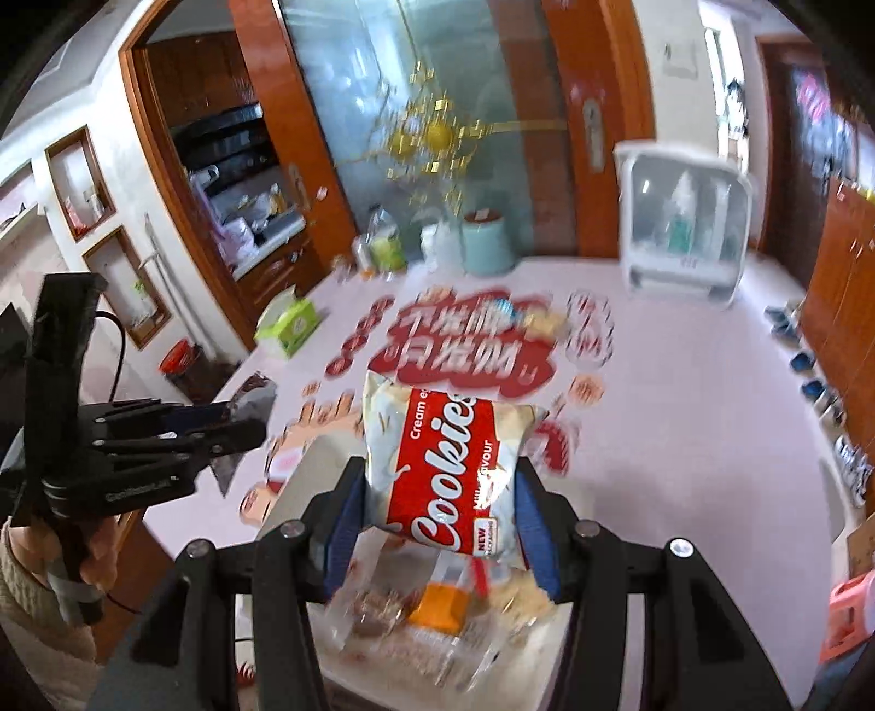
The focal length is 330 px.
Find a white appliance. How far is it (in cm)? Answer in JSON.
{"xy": [684, 200], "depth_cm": 40.3}
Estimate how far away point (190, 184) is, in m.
0.940
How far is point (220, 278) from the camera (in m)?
1.183
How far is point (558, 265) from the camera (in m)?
0.695
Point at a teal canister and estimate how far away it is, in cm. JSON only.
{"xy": [490, 255], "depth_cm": 68.5}
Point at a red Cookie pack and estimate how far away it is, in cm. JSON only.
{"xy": [442, 453], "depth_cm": 10.8}
